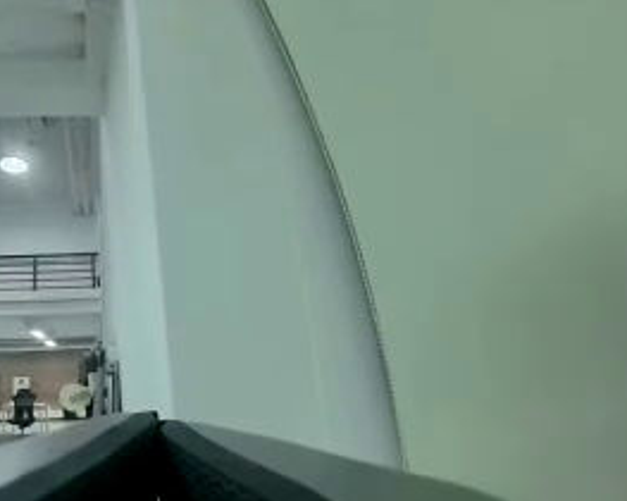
Question: Depth reading at the surface at 10,10 (millimetres)? Just the number.
Answer: 971

Question: Which object, the surface at 466,437 or the surface at 208,246, has more distance to the camera?
Answer: surface at 208,246

Question: Need the closer of the surface at 32,27 and the surface at 427,468 to the camera.
Answer: surface at 427,468

Question: i need the depth for the surface at 477,134
Use millimetres. Just the number.
Answer: 265

Question: Could you tell me how far apart the surface at 466,437 and the surface at 32,27 really are (millimetres)? Just the number.
Answer: 1927

Question: Could you work out the distance between the surface at 289,172 and the surface at 477,134 (millimetres)? Just the number.
Answer: 221

Question: I want to know how far the surface at 427,468 is from the surface at 208,246. Use millimetres. Just the number.
Answer: 285

